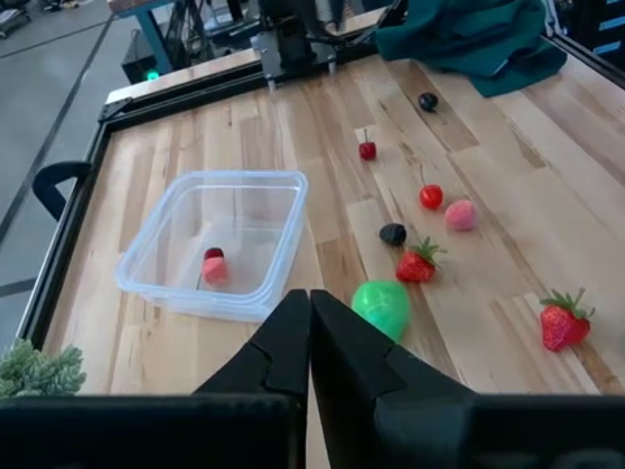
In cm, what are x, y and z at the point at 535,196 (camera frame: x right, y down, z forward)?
(23.1, -4.0, 45.7)

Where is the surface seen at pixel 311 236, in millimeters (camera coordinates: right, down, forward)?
(-2, 2, 479)

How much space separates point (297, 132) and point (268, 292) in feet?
1.067

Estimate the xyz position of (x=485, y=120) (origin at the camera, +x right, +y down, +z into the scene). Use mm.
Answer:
(220, -146, 560)

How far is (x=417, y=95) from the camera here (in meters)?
0.630

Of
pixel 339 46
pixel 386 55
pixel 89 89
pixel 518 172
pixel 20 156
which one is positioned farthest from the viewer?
pixel 89 89

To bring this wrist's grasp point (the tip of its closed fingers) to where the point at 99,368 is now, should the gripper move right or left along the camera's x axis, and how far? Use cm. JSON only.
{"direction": "left", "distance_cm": 21.8}

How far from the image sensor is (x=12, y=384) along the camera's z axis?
0.884ft

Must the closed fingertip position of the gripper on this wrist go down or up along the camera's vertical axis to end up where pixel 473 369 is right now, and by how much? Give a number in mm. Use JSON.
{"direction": "down", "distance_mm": 87}

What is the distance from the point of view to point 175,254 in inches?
19.40

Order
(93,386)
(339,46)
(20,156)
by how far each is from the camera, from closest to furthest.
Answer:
(93,386) < (339,46) < (20,156)

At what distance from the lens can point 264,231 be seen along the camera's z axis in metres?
0.498

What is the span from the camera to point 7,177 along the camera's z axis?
2502 mm

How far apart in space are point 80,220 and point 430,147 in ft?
1.605

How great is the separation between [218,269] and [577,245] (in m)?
0.348

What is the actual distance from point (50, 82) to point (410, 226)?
4.028 m

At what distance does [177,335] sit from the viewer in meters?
0.420

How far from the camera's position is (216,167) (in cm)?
61.2

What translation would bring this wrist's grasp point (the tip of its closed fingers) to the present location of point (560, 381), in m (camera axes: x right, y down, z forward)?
(0.183, 0.089, 0.217)

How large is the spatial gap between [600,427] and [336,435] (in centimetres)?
5.0

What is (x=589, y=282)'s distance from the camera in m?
0.379

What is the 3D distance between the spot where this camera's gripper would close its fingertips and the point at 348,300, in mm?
306

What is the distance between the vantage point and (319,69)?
0.734 metres

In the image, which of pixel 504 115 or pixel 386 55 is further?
pixel 386 55

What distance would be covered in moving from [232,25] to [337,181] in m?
2.249

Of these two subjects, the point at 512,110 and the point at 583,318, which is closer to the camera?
the point at 583,318

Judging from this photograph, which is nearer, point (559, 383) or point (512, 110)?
point (559, 383)
